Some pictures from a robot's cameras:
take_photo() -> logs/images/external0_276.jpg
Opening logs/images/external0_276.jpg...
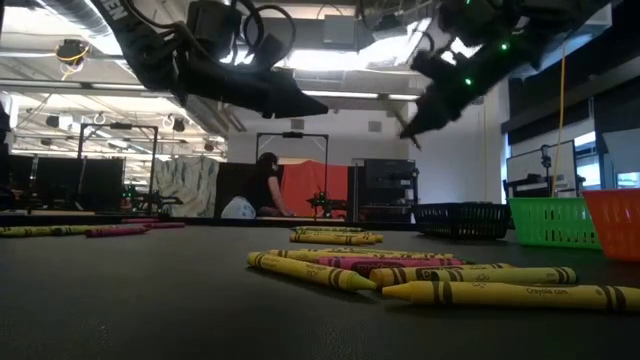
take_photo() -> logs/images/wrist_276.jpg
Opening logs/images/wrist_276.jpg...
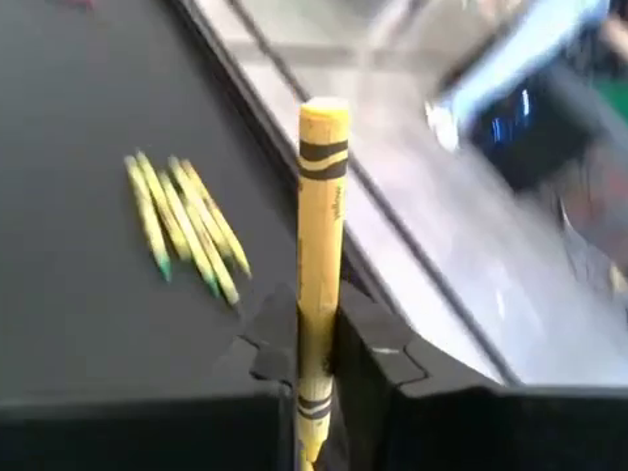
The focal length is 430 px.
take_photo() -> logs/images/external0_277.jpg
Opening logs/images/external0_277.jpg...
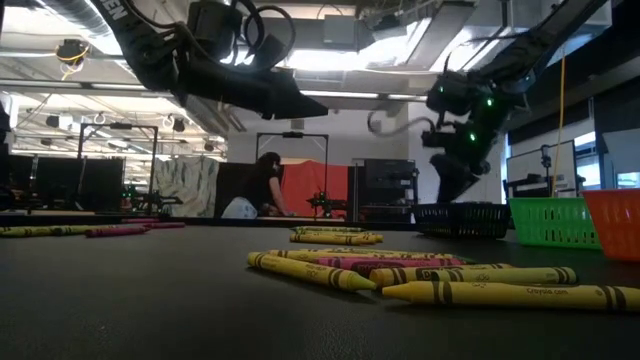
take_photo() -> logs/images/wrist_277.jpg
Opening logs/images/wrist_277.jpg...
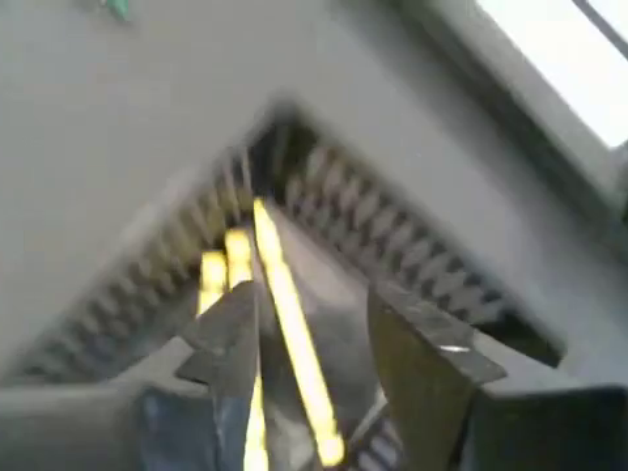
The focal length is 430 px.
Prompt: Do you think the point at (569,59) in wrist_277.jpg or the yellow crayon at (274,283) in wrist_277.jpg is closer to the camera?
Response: the yellow crayon at (274,283) in wrist_277.jpg

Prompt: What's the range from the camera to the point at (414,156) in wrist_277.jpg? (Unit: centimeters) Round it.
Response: 19 cm

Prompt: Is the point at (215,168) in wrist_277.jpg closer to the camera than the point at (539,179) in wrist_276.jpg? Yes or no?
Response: yes

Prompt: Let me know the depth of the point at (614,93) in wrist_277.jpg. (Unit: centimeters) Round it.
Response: 21 cm

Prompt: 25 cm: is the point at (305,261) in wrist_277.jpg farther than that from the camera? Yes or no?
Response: no

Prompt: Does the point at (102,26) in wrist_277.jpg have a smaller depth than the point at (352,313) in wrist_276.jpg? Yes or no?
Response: no

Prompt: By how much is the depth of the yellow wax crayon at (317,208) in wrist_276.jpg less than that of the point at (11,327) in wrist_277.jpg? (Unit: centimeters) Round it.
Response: 6 cm

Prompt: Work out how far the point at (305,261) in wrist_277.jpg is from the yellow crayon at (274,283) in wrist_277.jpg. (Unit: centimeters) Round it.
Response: 2 cm

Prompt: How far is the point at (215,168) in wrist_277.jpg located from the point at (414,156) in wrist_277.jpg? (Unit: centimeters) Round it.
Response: 10 cm

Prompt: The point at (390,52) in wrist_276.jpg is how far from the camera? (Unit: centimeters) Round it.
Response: 290 cm

